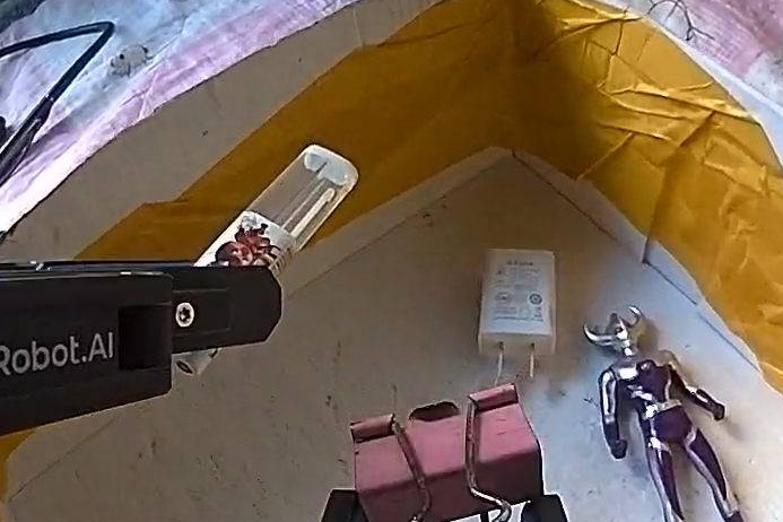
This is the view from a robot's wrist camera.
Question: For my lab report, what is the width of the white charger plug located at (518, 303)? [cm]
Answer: 3.0 cm

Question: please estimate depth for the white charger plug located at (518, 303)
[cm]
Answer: 27.8 cm

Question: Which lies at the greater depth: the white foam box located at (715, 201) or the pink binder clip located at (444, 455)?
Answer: the white foam box

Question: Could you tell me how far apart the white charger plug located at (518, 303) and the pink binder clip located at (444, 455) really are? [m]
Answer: 0.165 m

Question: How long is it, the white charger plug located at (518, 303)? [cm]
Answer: 4.6 cm

